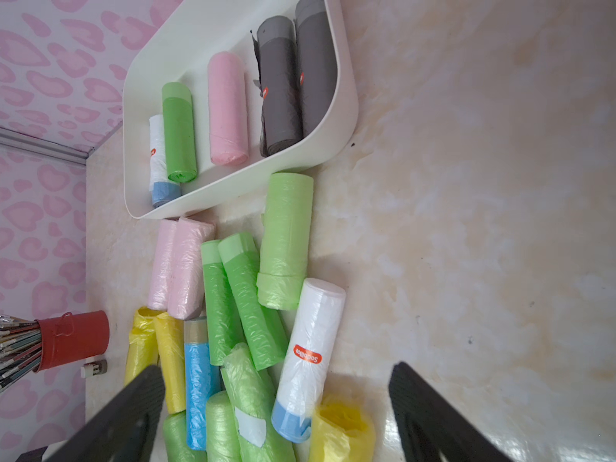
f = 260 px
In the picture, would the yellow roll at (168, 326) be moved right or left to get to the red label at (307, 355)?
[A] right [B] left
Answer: [A] right
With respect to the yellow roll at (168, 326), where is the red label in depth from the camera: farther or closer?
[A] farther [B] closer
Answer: [B] closer
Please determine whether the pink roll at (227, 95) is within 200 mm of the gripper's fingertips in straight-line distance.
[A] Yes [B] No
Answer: [B] No
